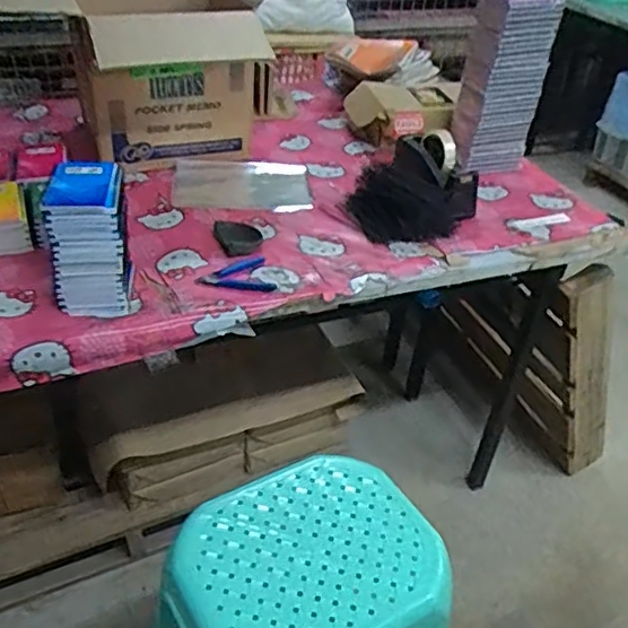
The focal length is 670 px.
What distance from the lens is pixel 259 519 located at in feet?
3.013

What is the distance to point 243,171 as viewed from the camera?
4.950 feet

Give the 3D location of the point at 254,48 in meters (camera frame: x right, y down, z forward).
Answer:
(-0.112, -0.499, 1.263)

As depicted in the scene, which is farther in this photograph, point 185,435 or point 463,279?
point 185,435

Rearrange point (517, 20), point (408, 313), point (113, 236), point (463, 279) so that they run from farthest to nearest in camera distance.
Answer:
point (408, 313)
point (517, 20)
point (463, 279)
point (113, 236)

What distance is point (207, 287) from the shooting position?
1.115m

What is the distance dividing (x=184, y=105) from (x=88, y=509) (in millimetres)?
956

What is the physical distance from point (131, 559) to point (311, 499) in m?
0.860

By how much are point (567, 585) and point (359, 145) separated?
46.88 inches

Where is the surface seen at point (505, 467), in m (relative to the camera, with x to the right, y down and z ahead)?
(0.545, 0.437, 1.907)

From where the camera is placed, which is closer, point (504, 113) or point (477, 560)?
point (504, 113)

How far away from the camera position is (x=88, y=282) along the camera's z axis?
1.001m

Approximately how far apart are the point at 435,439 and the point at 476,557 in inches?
14.83

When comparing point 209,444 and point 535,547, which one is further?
point 535,547

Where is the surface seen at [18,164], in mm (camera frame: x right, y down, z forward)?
(-582, -294, 1297)

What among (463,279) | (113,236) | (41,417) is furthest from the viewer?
(41,417)

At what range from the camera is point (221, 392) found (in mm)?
1747

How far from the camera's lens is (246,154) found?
5.098ft

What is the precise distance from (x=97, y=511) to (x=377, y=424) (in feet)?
2.932

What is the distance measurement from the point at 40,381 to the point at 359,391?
82.2cm

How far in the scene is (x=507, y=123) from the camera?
5.096 ft

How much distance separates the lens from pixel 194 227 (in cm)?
126.7

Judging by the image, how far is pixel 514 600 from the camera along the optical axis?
63.18 inches
